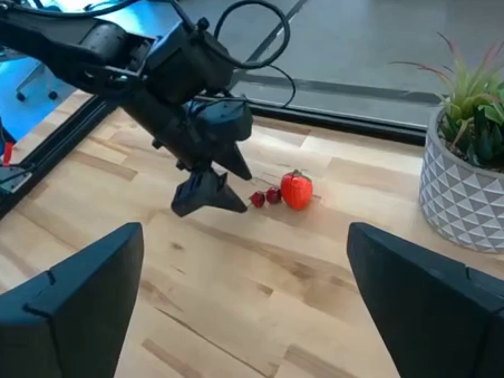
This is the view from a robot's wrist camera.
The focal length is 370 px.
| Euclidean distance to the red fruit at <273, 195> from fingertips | 0.401 m |
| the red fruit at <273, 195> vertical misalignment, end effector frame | 0.149 m down |
